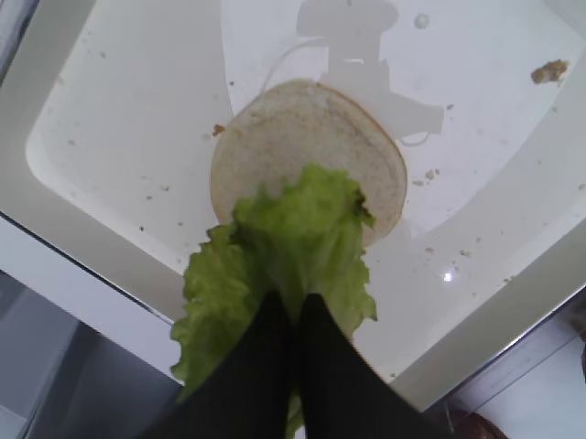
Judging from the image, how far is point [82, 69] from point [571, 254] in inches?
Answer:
Estimated: 9.5 inches.
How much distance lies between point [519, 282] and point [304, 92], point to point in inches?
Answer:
5.5 inches or so.
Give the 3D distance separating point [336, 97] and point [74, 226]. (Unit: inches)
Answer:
My estimate is 5.8 inches.
